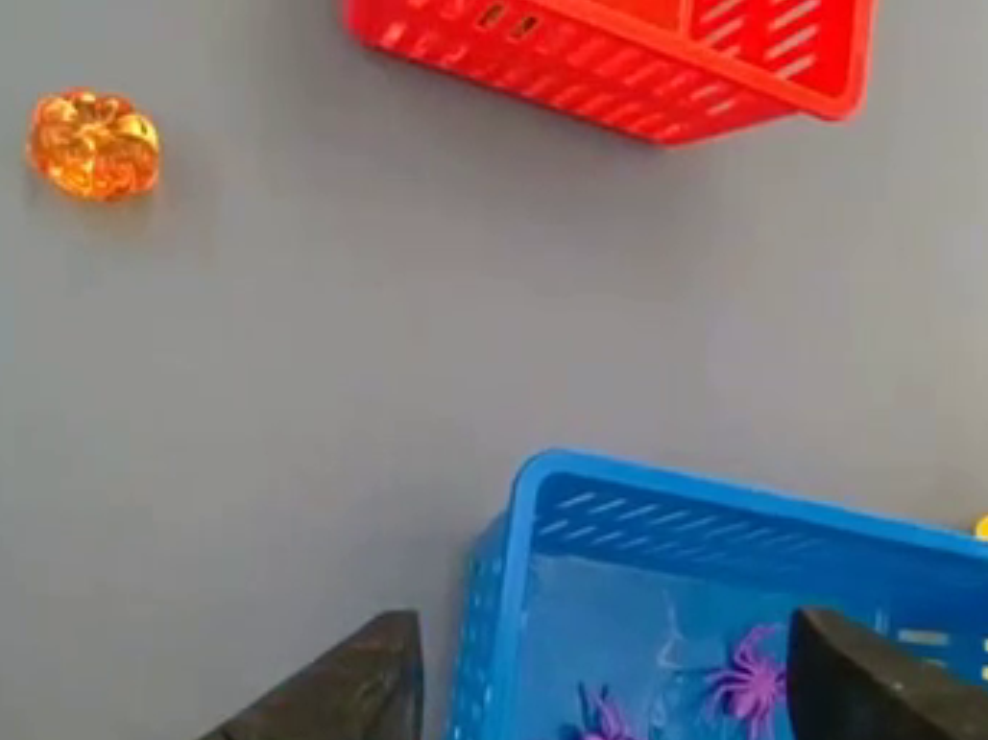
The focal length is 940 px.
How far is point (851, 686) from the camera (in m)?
0.090
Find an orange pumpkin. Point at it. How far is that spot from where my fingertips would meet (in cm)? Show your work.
Where the fingertips would meet: at (602, 671), depth ≈ 10.9 cm
Orange pumpkin: at (93, 145), depth ≈ 18.0 cm
Forward = object depth - fingertip depth = 18.0 - 10.9 = 7.1 cm
Right of the fingertips ≈ -9.1 cm
Down from the fingertips ≈ -8.9 cm
Straight-line distance = sqrt(forward^2 + right^2 + down^2) = sqrt(7.1^2 + (-9.1)^2 + (-8.9)^2) = 14.6 cm
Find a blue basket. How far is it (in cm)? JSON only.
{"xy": [770, 557], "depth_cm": 21.6}
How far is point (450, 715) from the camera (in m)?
0.214
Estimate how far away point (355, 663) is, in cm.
8.9
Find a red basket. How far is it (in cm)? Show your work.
Location: (614, 53)
Edge pixels: (439, 70), (865, 70)
Size in pixels = 865 - 439 = 426 px
True size ≈ 9.3 cm
Depth = focal length * true size / size in pixels = 940 * 9.3 / 426 = 20.5 cm
